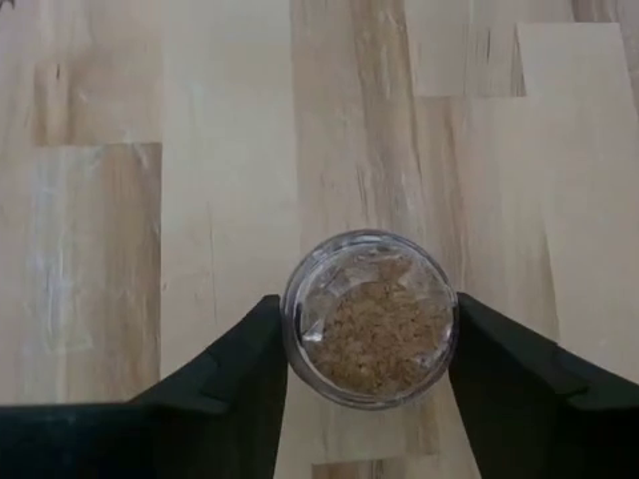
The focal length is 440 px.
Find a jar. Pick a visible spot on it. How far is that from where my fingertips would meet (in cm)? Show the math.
Where the fingertips would meet: pixel (371, 315), depth: about 10.9 cm
Jar: pixel (368, 300), depth: about 8.8 cm
Ahead = object depth - fingertip depth = 8.8 - 10.9 = -2.1 cm
Right of the fingertips: about -0.3 cm
Down from the fingertips: about -0.7 cm
Distance = sqrt(ahead^2 + right^2 + down^2) = sqrt((-2.1)^2 + (-0.3)^2 + (-0.7)^2) = 2.2 cm
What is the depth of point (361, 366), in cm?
8.6
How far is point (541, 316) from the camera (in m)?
0.152
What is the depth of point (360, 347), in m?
0.086
